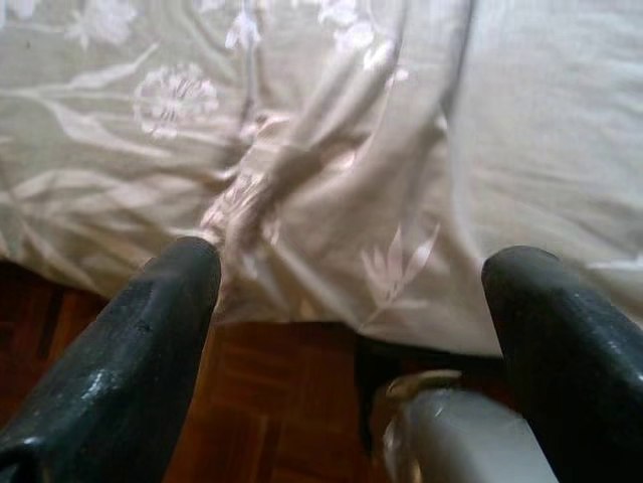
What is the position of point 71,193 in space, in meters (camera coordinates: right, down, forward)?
(-0.183, -0.035, 0.297)

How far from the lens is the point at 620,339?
0.06 metres

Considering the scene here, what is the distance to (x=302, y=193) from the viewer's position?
0.884 ft

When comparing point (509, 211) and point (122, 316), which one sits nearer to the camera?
point (122, 316)

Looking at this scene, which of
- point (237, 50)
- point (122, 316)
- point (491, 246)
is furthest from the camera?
point (237, 50)

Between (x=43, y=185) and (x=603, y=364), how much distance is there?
35.0 centimetres

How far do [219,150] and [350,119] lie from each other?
93 millimetres

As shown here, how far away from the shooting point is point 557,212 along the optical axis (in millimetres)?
256

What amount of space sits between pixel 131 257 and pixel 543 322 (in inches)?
10.97

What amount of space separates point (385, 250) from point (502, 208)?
0.263 ft

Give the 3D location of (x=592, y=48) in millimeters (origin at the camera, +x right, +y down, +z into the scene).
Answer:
(186, -131, 273)

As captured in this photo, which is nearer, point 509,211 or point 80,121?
point 509,211

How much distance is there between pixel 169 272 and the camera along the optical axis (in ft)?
0.26

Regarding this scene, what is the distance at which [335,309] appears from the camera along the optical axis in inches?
11.01

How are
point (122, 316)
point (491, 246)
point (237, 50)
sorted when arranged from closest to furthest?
point (122, 316) → point (491, 246) → point (237, 50)

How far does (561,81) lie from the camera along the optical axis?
27.1 cm

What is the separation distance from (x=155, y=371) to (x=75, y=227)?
28.0 cm

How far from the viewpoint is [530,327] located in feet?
0.26

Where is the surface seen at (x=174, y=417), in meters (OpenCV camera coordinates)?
(-0.026, 0.031, 0.071)

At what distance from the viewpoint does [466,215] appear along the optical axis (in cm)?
26.2

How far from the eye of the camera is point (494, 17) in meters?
0.28

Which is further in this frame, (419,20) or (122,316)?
(419,20)

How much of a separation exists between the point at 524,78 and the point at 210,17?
232mm
